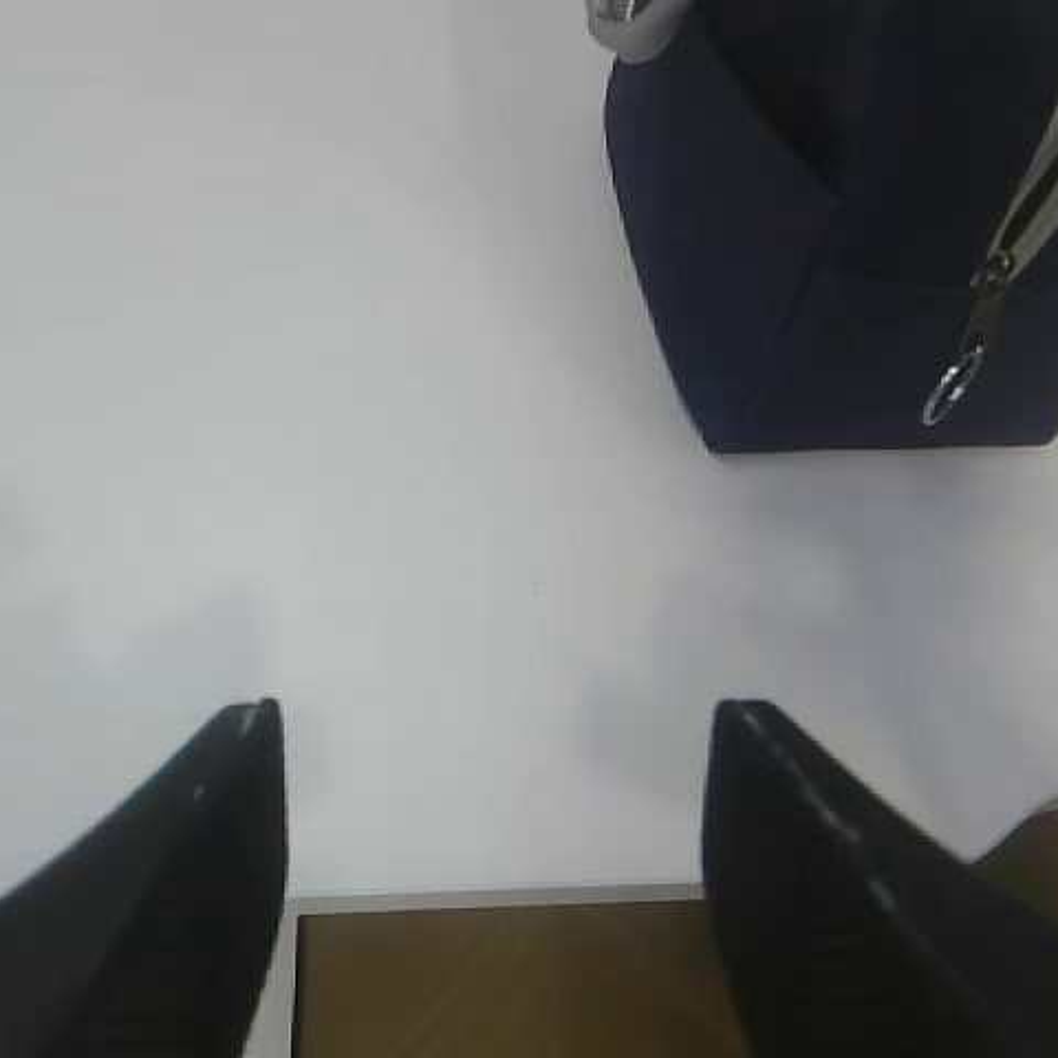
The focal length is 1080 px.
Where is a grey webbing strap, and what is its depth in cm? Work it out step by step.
Position in the image: (635, 38)
Endpoints: (591, 31), (675, 31)
Size in pixels = 675 - 591 = 84 px
Real size: about 2.6 cm
Depth = focal length * real size / size in pixels = 1080 * 2.6 / 84 = 33.4 cm
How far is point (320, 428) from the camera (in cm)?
34.0
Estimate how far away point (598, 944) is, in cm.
25.2
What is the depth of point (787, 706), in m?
0.293
